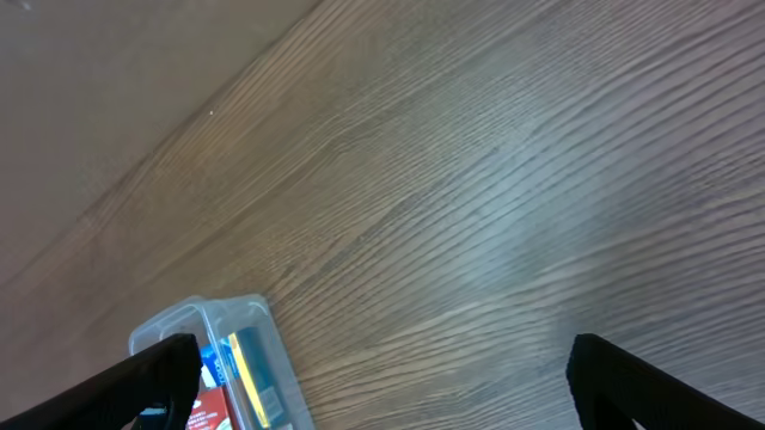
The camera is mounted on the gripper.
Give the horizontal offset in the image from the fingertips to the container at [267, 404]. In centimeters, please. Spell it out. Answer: Left thirteen centimetres.
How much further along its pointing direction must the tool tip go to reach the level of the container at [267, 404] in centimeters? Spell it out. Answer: Twenty-three centimetres.
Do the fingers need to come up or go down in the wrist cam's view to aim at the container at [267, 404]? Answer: Down.
